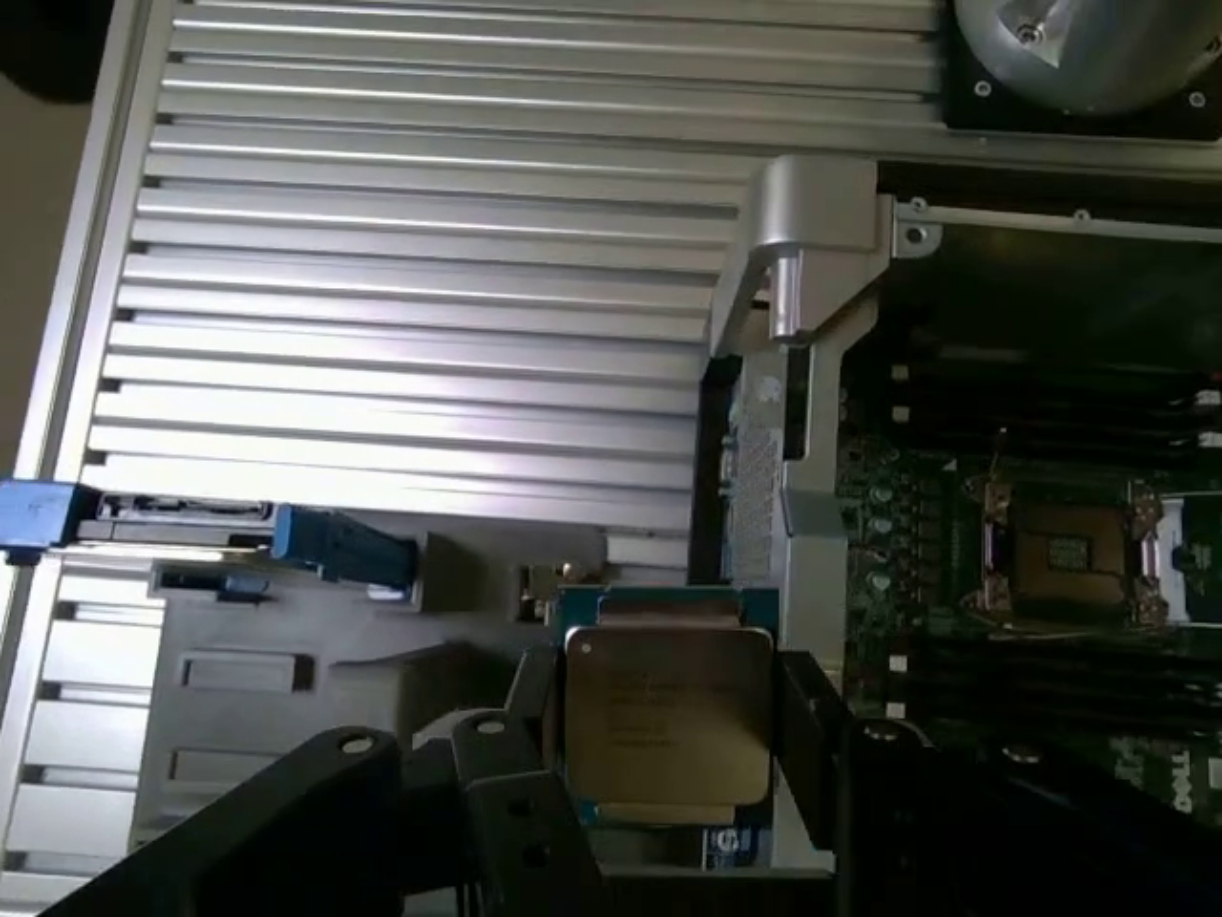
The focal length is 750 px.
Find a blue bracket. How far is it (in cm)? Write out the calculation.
Position in the image: (337, 545)
Opposite edges: (339, 579), (349, 519)
Apparent span = sqrt((349 - 339)**2 + (579 - 519)**2) = 61 px
Actual span ~ 2.1 cm
Distance = focal length * actual span / apparent span = 750 * 2.1 / 61 = 25.8 cm
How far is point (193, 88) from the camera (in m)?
0.431
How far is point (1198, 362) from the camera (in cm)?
35.5
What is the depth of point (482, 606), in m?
0.364
